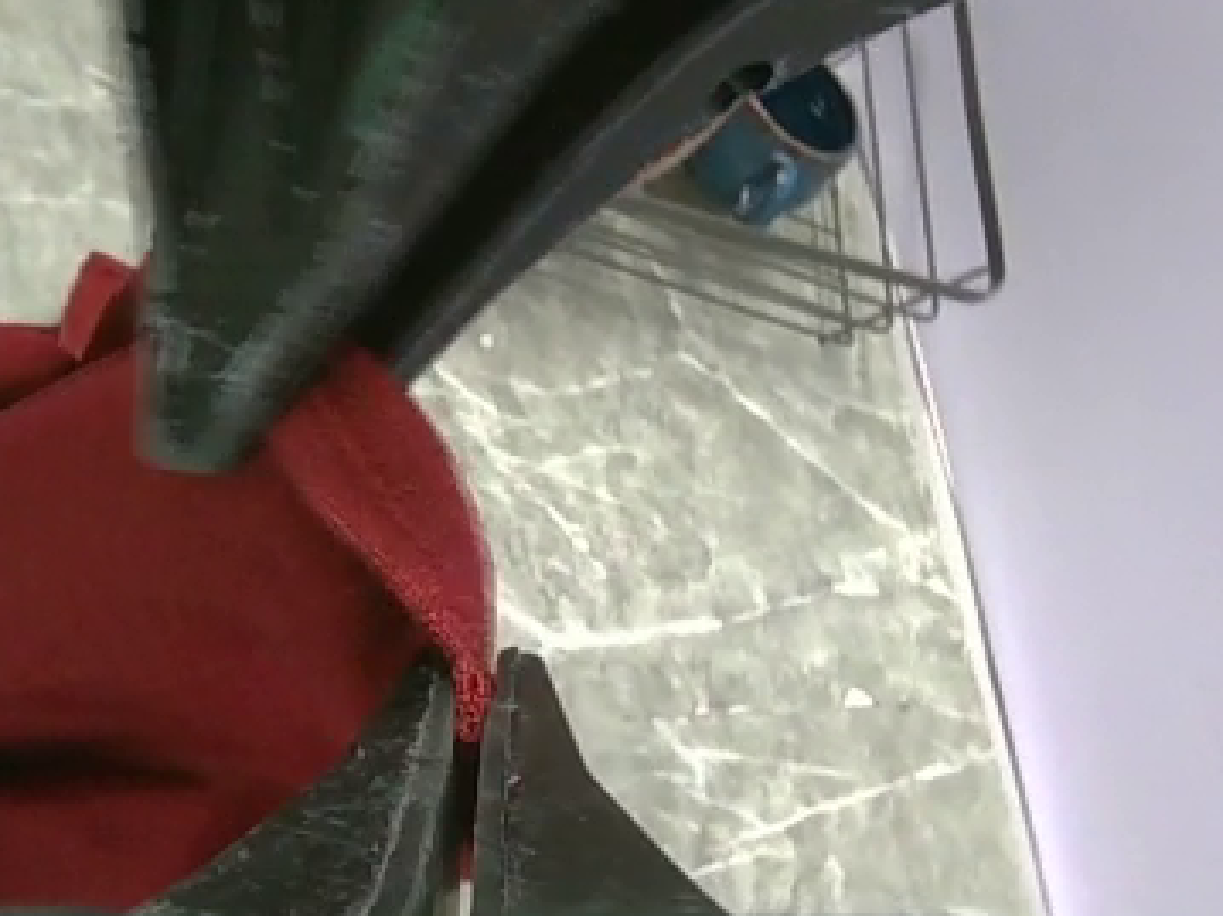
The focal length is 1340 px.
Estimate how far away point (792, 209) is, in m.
0.68
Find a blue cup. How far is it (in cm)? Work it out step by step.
Position in the image: (781, 141)
Edges: (718, 207), (839, 87)
Span in the image = sqrt((839 - 718)**2 + (207 - 87)**2) = 170 px
Actual span ~ 9.1 cm
Distance from the camera = focal length * actual span / span in the image = 1340 * 9.1 / 170 = 71.7 cm
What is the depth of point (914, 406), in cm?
76.6
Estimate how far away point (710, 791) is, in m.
0.60
